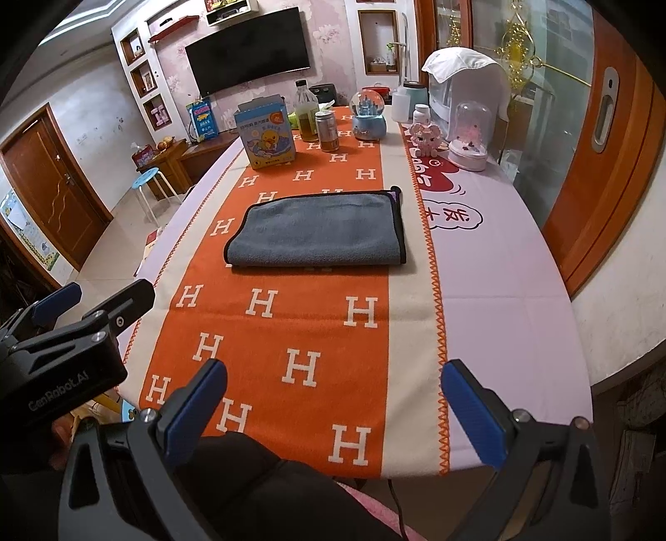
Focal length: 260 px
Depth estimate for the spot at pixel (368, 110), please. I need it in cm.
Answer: 58.8
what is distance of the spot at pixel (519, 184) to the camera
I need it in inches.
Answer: 24.4
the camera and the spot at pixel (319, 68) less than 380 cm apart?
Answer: Yes
